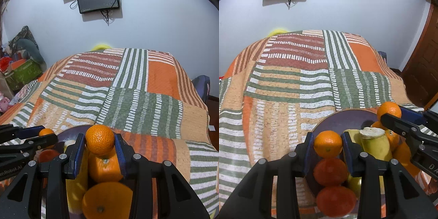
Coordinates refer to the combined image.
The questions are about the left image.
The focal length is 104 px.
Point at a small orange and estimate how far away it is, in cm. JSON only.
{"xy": [99, 142], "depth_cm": 10.4}
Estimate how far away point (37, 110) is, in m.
0.252
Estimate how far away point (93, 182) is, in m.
0.118
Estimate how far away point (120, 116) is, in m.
0.242
